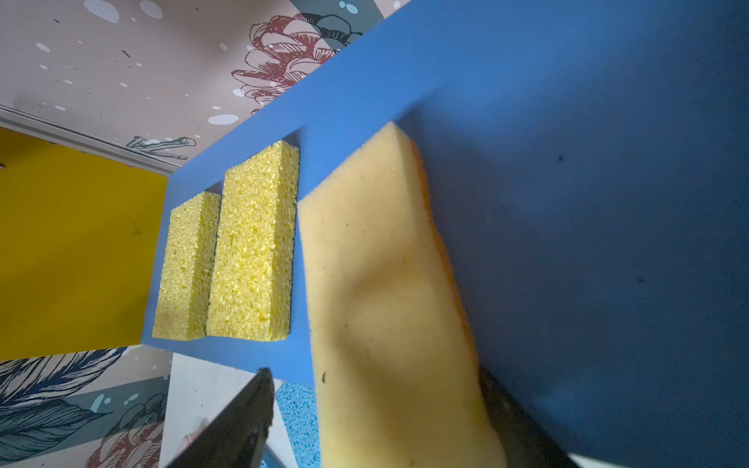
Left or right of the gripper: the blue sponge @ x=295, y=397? The side of the gripper that the blue sponge @ x=295, y=397 is on is the left.
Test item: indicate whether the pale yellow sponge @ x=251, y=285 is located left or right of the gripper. To line up with the pale yellow sponge @ x=251, y=285, the gripper must shift left.
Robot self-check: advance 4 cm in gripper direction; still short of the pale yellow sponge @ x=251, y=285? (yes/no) yes
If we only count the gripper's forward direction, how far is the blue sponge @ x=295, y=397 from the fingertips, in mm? Along the tool axis, the blue sponge @ x=295, y=397 sits beyond the tool tip by 144 mm.
